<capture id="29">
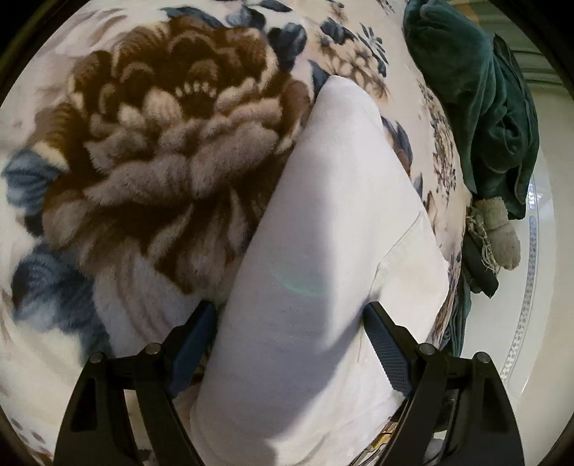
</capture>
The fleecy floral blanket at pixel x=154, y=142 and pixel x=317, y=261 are 83 mm apart.
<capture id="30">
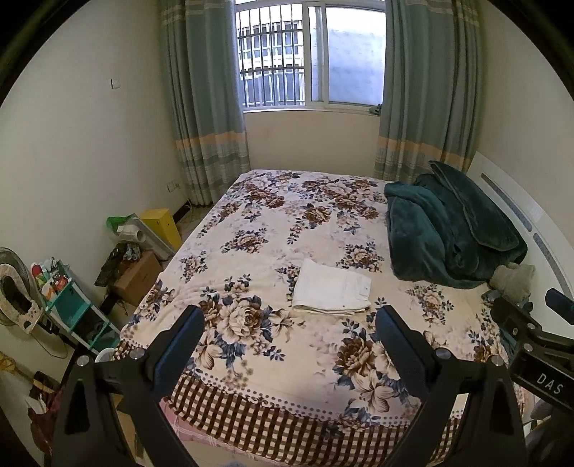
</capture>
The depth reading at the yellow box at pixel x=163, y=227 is 1552 mm.
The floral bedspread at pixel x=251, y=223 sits 1165 mm from the camera.
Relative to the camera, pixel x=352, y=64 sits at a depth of 1280 mm.
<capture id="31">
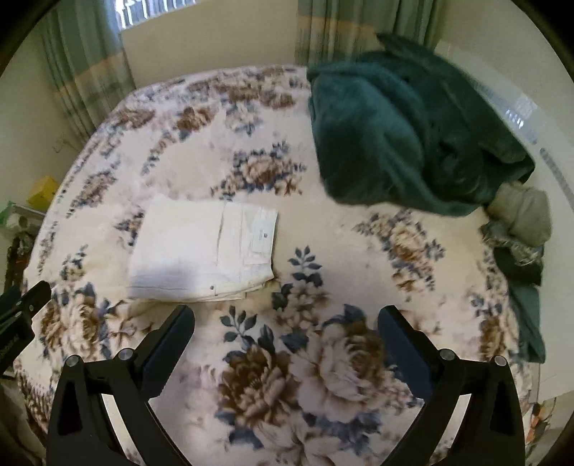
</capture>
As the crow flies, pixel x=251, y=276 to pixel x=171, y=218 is 199 mm.
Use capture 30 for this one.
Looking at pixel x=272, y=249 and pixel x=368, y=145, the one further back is pixel x=368, y=145.
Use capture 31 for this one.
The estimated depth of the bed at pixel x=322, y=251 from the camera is 365 mm.
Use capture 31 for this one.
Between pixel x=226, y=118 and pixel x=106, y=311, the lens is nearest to pixel x=106, y=311.
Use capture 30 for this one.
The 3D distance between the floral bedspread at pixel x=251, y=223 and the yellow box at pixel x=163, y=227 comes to 896 mm.
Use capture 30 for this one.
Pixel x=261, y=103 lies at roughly 1723 mm from the camera.
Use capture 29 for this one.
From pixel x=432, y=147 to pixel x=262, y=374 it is 347 mm.
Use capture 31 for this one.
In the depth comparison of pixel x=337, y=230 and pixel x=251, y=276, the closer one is pixel x=251, y=276.
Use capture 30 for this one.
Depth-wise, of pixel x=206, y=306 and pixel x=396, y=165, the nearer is pixel x=206, y=306.
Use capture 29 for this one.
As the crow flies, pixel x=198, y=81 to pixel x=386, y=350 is 147 mm.
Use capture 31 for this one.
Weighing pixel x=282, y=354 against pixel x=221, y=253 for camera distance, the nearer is pixel x=282, y=354.
